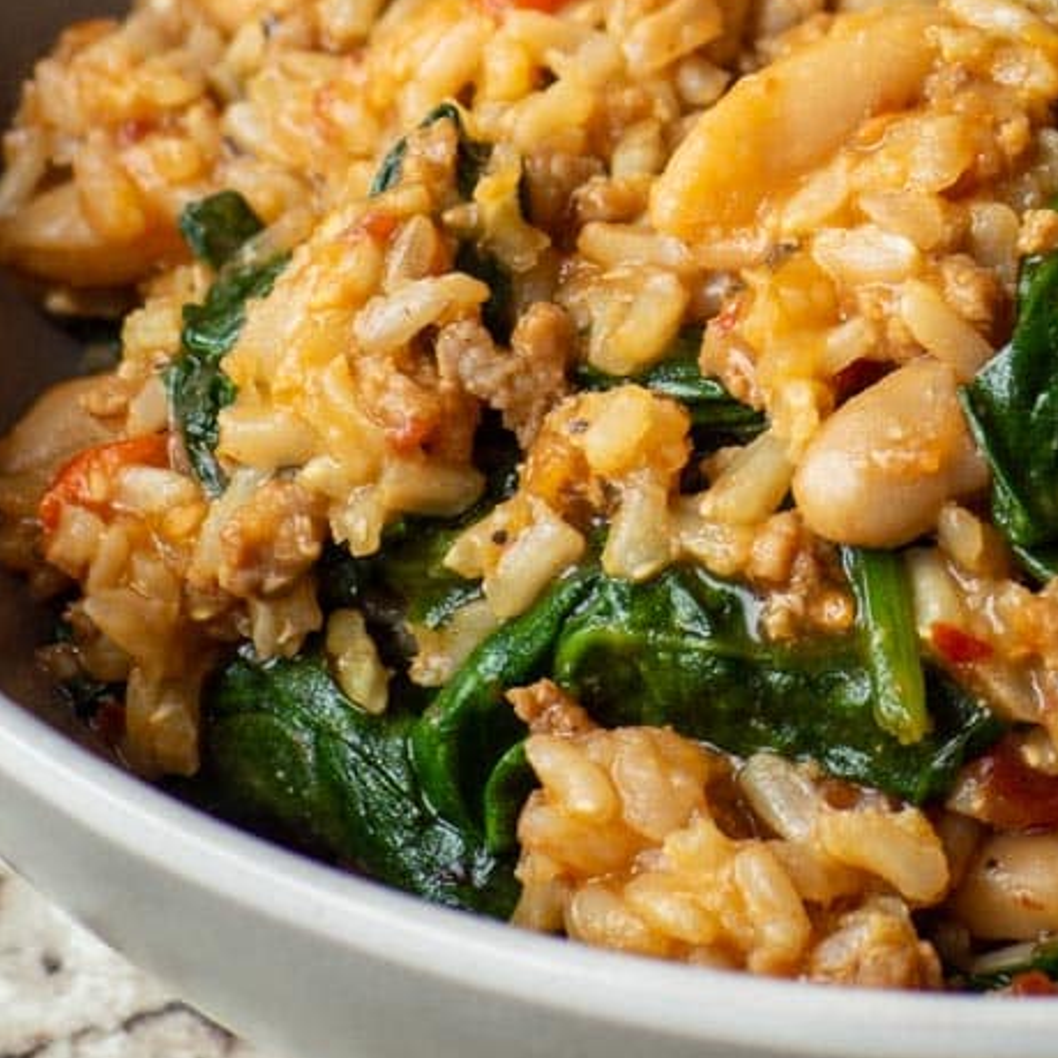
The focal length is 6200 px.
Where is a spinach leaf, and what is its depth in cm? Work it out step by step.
Location: (747, 683)
Edges: (533, 609), (985, 750)
Size in pixels = √((985 − 533)² + (750 − 609)²) = 473 px
True size ≈ 3.1 cm
Distance = focal length × true size / size in pixels = 6200 × 3.1 / 473 = 40.6 cm
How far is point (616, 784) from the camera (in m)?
0.40
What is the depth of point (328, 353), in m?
0.41
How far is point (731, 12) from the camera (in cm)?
44.0
